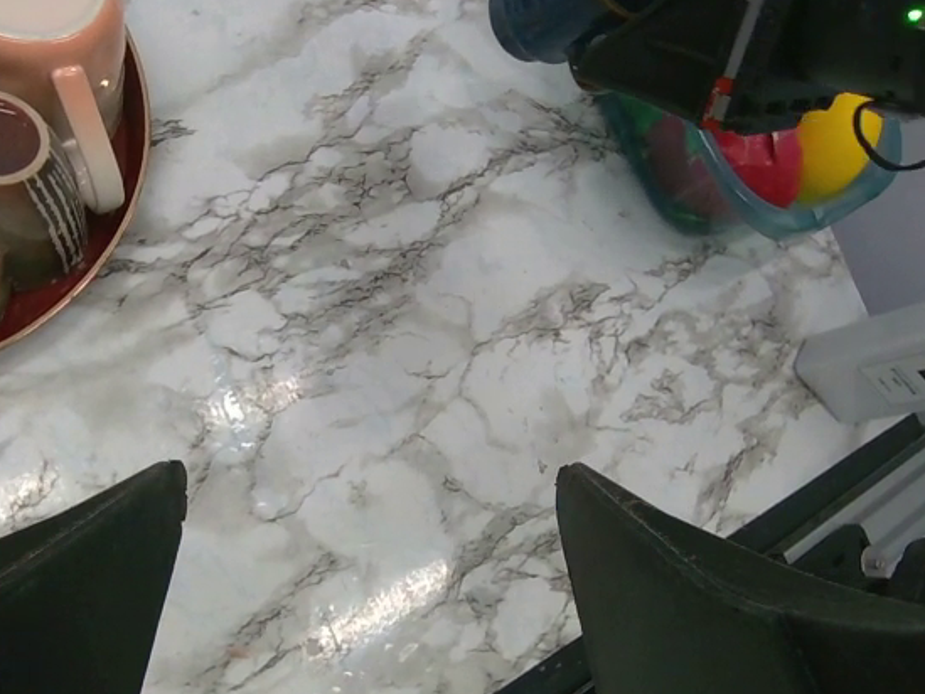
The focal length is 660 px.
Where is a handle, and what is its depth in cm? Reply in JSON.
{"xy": [91, 152], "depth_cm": 30.3}
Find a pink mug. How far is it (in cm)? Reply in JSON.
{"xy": [46, 44], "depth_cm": 27.2}
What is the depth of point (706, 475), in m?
0.49
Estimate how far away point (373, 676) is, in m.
0.36
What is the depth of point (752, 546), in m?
0.50
